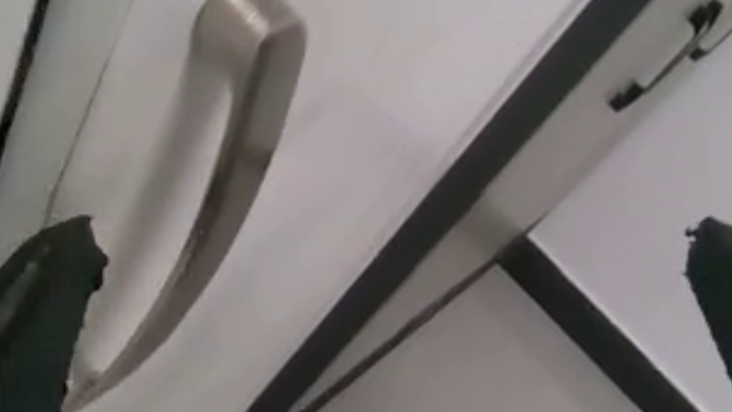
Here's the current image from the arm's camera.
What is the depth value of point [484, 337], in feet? about 4.2ft
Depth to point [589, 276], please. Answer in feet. about 4.4ft
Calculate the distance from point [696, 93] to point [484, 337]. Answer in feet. about 1.6ft
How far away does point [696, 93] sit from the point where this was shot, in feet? about 3.8ft
